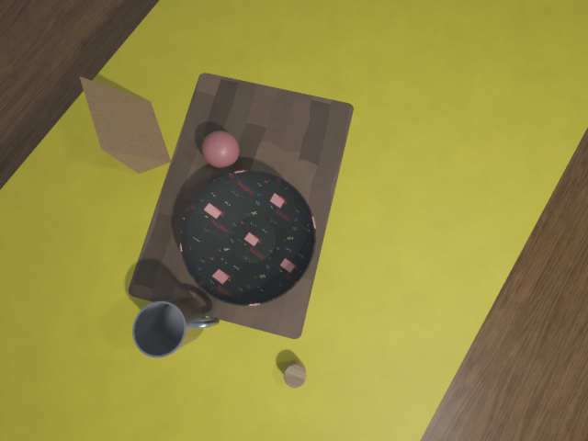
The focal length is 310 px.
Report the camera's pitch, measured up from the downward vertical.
around 10°

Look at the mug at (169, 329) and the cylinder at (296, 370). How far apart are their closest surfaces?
around 133 mm

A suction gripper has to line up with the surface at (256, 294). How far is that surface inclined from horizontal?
around 44°

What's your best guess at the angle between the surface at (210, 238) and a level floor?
around 31°

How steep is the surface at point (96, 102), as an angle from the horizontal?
around 61°

